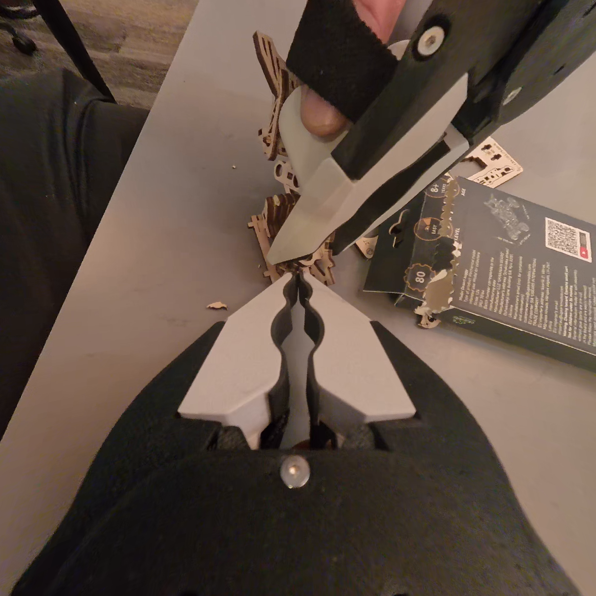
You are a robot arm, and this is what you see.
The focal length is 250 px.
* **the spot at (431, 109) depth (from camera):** 0.076m.
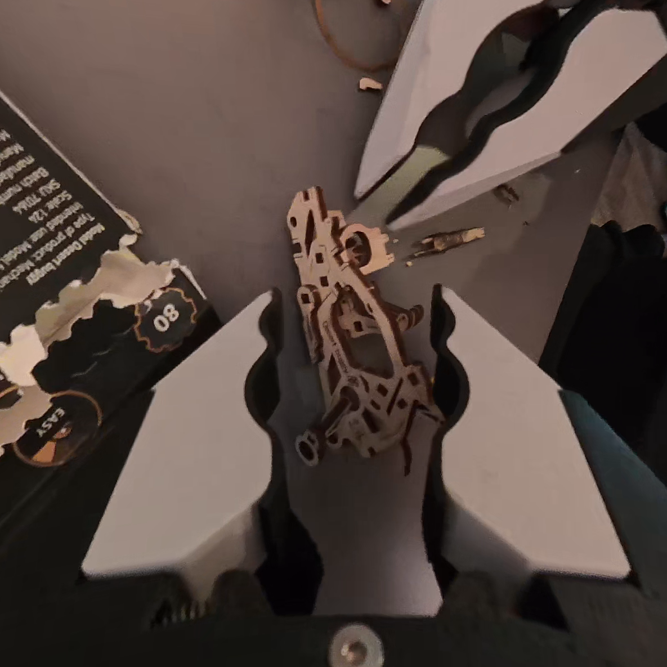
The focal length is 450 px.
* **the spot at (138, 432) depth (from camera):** 0.085m.
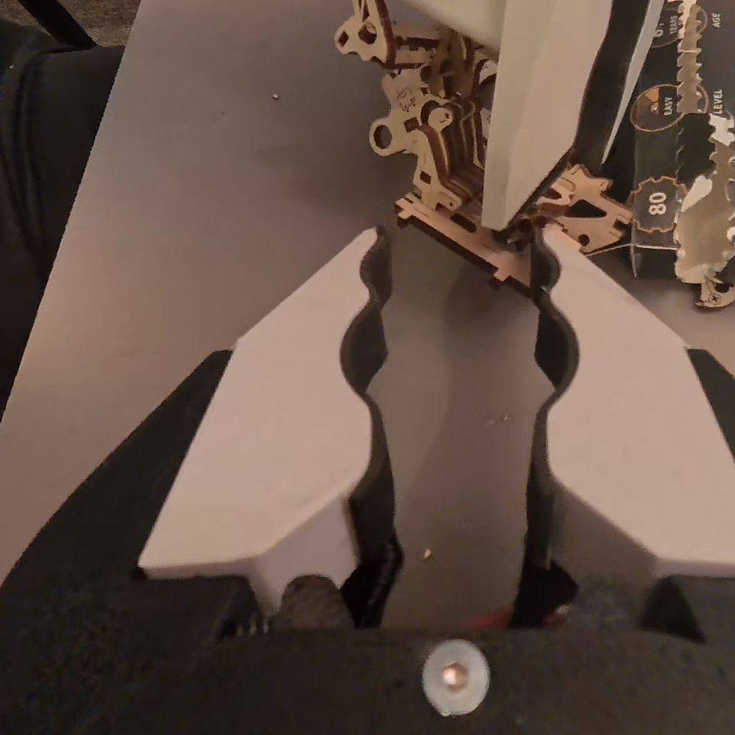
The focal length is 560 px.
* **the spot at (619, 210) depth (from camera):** 0.145m.
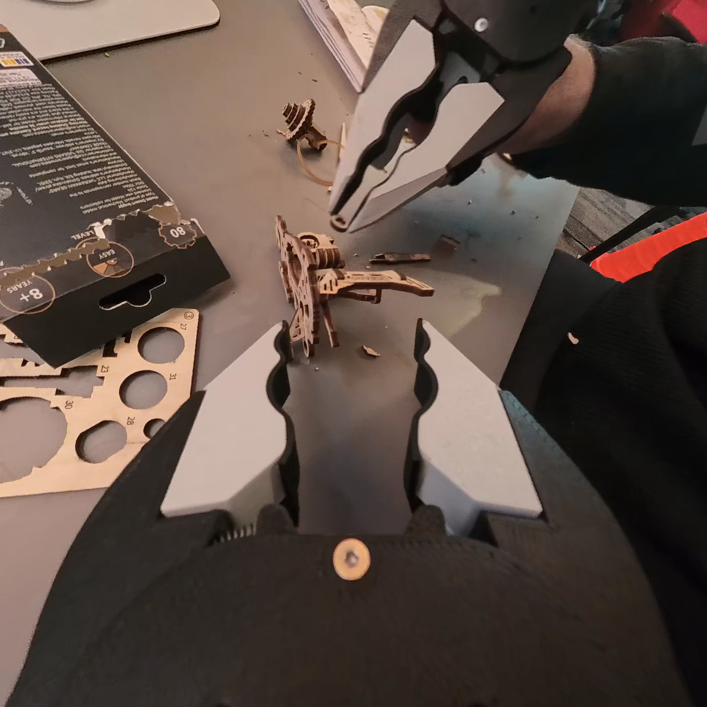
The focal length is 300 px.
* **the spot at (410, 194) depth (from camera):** 0.173m.
